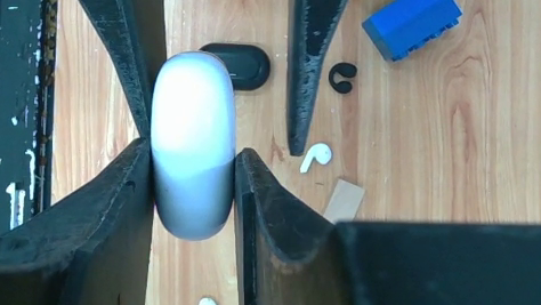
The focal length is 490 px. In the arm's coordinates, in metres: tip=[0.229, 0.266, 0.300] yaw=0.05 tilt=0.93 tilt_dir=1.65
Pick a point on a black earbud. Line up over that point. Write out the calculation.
Black earbud: at (345, 69)
Spot straight below the gripper: (194, 154)
Offset right in the picture ≈ 0.106 m
Offset up in the picture ≈ 0.055 m
Picture right, in the arm's axes = (cos(yaw), sin(yaw)) = (cos(0.05), sin(0.05)) = (0.999, 0.050)
Picture up, in the arm's axes = (-sin(yaw), cos(yaw)) = (-0.050, 0.999)
Move = offset right × picture right + offset up × picture up = 0.106 × (0.999, 0.050) + 0.055 × (-0.050, 0.999) = (0.103, 0.060) m
New position = tip + move = (0.229, 0.266) + (0.103, 0.060) = (0.332, 0.326) m
Length of the move = √(0.103² + 0.060²) = 0.119 m
Lined up to begin with (within 0.02 m)? 0.119 ≥ 0.02, so no
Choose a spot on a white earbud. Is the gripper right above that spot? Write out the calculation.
White earbud: at (207, 304)
Spot straight below the gripper: (194, 154)
Offset right in the picture ≈ -0.014 m (as if seen from straight overhead; perspective puts the point's pixel right of the landing spot)
Offset up in the picture ≈ -0.148 m
Picture right, in the arm's axes = (cos(yaw), sin(yaw)) = (cos(0.05), sin(0.05)) = (0.999, 0.050)
Picture up, in the arm's axes = (-sin(yaw), cos(yaw)) = (-0.050, 0.999)
Move = offset right × picture right + offset up × picture up = -0.014 × (0.999, 0.050) + (-0.148) × (-0.050, 0.999) = (-0.007, -0.149) m
New position = tip + move = (0.229, 0.266) + (-0.007, -0.149) = (0.222, 0.117) m
Length of the move = √((-0.007)² + (-0.149)²) = 0.149 m
Lined up (within 0.02 m)? 0.149 ≥ 0.02, so no
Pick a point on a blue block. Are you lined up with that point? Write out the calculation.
Blue block: at (422, 13)
Spot straight below the gripper: (194, 154)
Offset right in the picture ≈ 0.162 m
Offset up in the picture ≈ 0.096 m
Picture right, in the arm's axes = (cos(yaw), sin(yaw)) = (cos(0.05), sin(0.05)) = (0.999, 0.050)
Picture up, in the arm's axes = (-sin(yaw), cos(yaw)) = (-0.050, 0.999)
Move = offset right × picture right + offset up × picture up = 0.162 × (0.999, 0.050) + 0.096 × (-0.050, 0.999) = (0.157, 0.104) m
New position = tip + move = (0.229, 0.266) + (0.157, 0.104) = (0.386, 0.370) m
Length of the move = √(0.157² + 0.104²) = 0.188 m
Lined up (within 0.02 m)? 0.188 ≥ 0.02, so no
